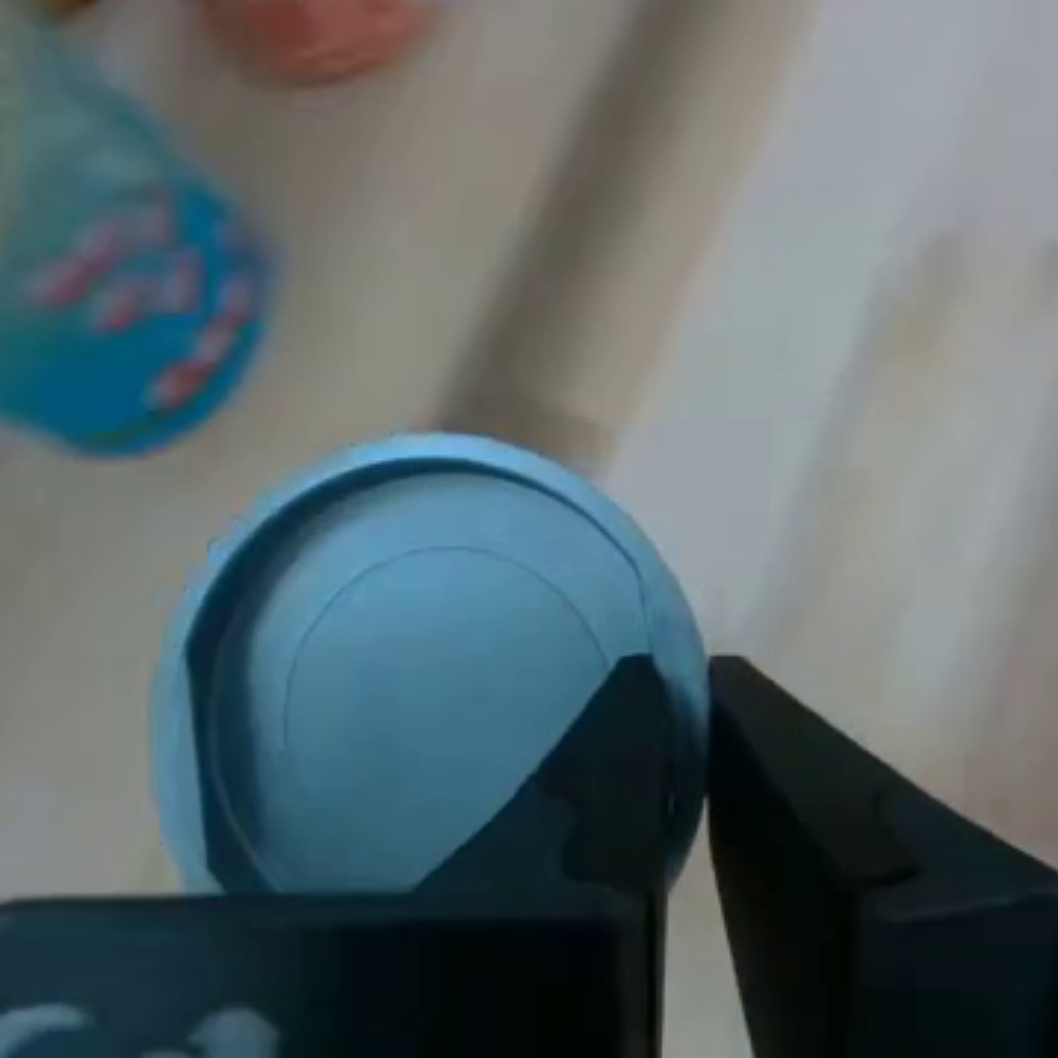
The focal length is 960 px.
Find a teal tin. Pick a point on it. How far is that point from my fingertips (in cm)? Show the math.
Where the fingertips would meet: at (683, 704), depth: about 11.0 cm
Teal tin: at (429, 589), depth: about 10.6 cm
Forward = object depth - fingertip depth = 10.6 - 11.0 = -0.4 cm
Right of the fingertips: about -2.8 cm
Down from the fingertips: about -1.3 cm
Total distance = sqrt(forward^2 + right^2 + down^2) = sqrt((-0.4)^2 + (-2.8)^2 + (-1.3)^2) = 3.1 cm
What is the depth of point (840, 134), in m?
0.228
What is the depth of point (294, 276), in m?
0.199
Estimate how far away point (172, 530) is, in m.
0.192
